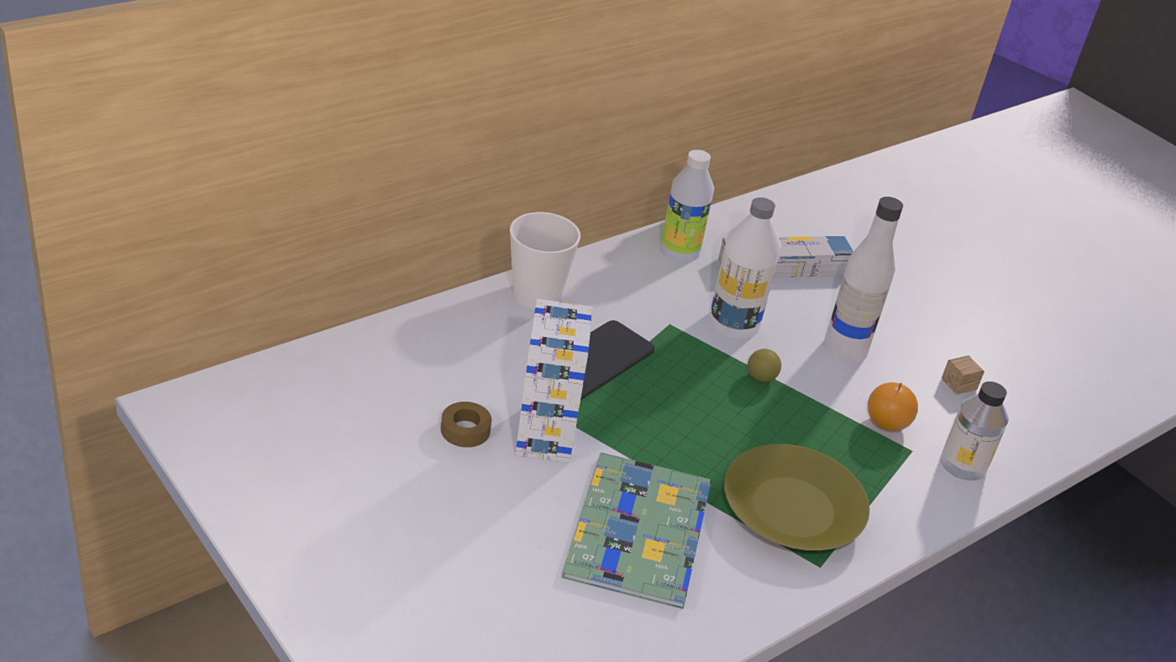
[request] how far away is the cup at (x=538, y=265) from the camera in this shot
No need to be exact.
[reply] 175 cm
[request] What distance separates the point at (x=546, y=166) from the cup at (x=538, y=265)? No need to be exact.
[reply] 38 cm
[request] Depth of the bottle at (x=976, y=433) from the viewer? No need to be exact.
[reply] 161 cm
